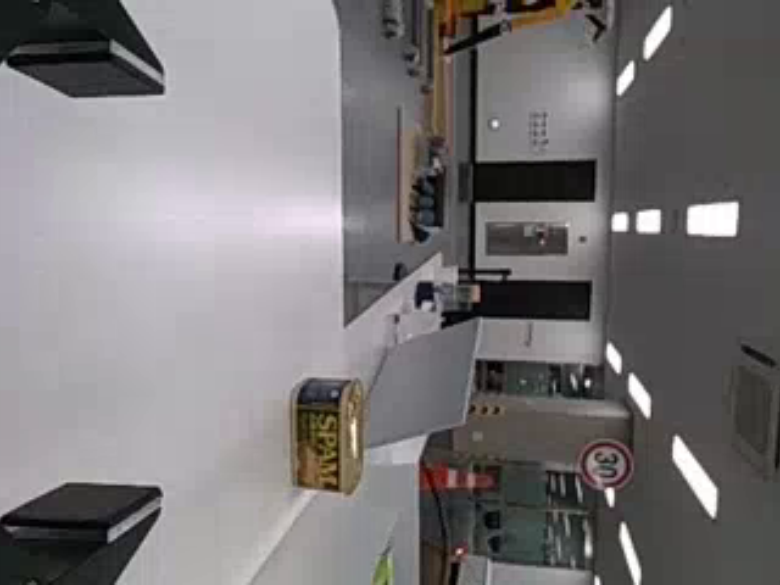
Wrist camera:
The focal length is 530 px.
Which is closer: the round sign at (x=605, y=466), the tin at (x=327, y=435)?
=> the tin
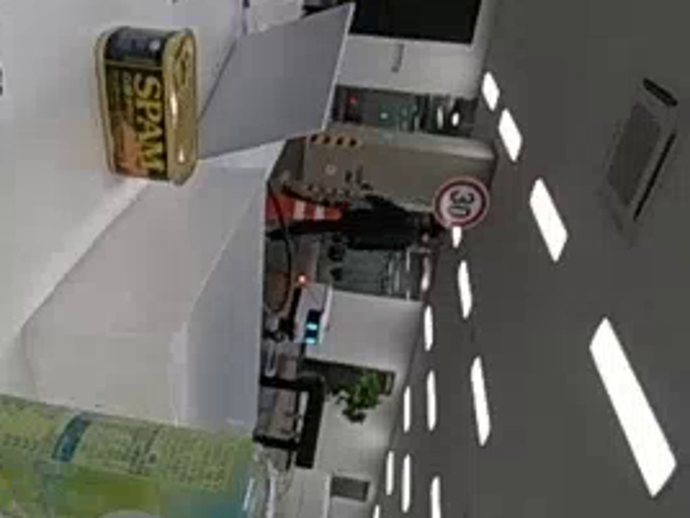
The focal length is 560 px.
Which is closer: the bottle at (x=99, y=462), the white bin at (x=111, y=297)?
=> the bottle
